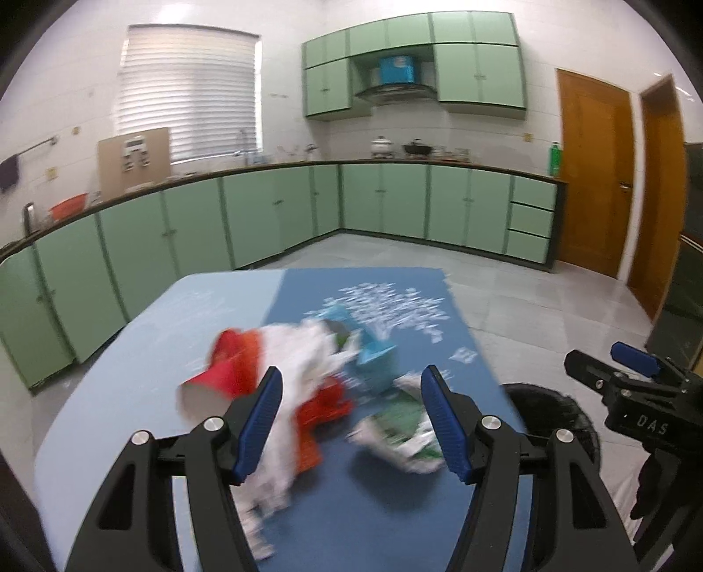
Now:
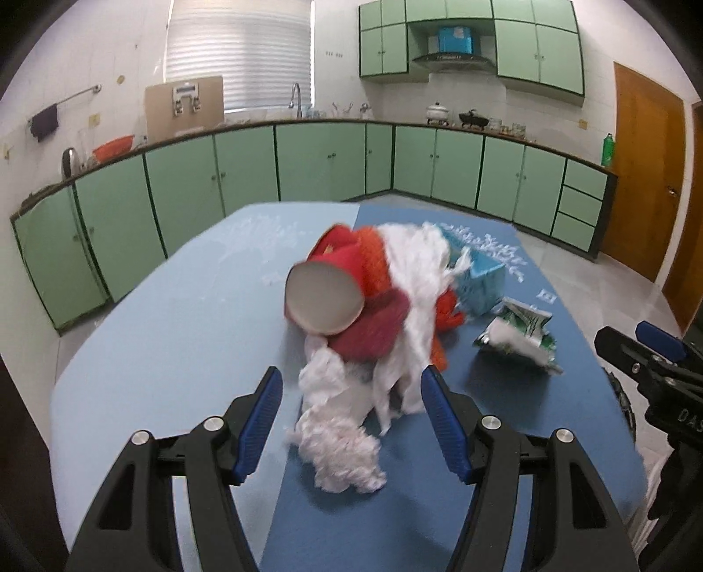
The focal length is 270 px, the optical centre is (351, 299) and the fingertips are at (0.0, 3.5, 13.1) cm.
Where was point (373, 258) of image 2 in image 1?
[250, 368]
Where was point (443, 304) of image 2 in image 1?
[311, 409]
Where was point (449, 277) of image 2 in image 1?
[317, 381]
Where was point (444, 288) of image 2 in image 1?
[310, 395]
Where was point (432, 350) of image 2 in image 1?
[297, 457]
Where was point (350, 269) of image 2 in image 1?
[227, 386]
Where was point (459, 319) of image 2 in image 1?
[346, 408]
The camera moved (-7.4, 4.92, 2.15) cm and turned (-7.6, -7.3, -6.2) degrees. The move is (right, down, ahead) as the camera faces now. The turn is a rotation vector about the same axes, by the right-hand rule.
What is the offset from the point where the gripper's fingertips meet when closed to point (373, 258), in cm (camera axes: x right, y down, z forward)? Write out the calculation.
Match in image 1: (250, 368)
Lens distortion: too large to triangulate
Depth by eye ≈ 18.8 cm
Right of the camera = (x - centre x) * depth / focal length = (373 - 351) * 18.8 / 270 = 1.5 cm
Down from the camera = (y - centre y) * depth / focal length = (258 - 299) * 18.8 / 270 = -2.9 cm
From the fingertips = (right, down, depth) - fingertips = (1.5, -2.9, 18.8) - (0.0, 3.5, 13.1) = (1.5, -6.4, 5.7) cm
Between the fingers? no
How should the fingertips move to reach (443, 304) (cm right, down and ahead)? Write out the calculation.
Match in image 1: (311, 409)
Lens distortion: small
Corrected for the turn = (311, 409) rotated by (7.6, 7.3, 6.2) degrees = (338, 365)
Disparity in x = 338 - 443 = -105 px
Pixels from centre = 338 - 351 = -13 px
Depth = (focal length * move right - pixels from centre * move ahead) / disparity = (270 * (-7.4) - (-13) * 2.15) / (-105) = (-1998 - (-27.95)) / (-105) = -1970.05 / (-105) = 18.8 cm
Right of the camera ≈ 6.7 cm
Down from the camera ≈ 0.4 cm
From the fingertips = (right, down, depth) - fingertips = (6.7, 0.4, 18.8) - (0.0, 3.5, 13.1) = (6.7, -3.1, 5.7) cm
Between the fingers? no
